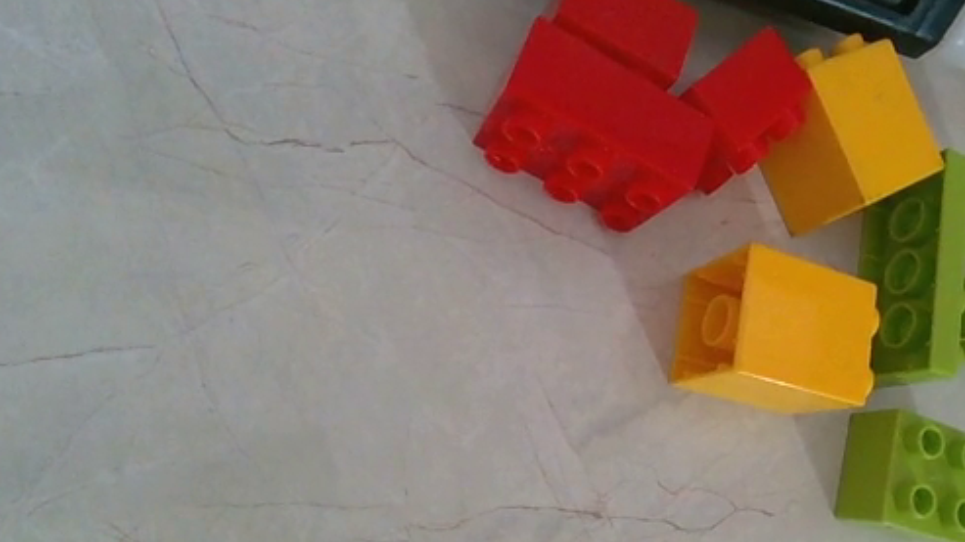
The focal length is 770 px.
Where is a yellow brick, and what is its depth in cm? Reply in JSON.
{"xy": [778, 327], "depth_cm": 18.0}
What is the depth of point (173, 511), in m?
0.156
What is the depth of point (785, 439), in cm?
21.5
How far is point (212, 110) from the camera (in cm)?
16.8
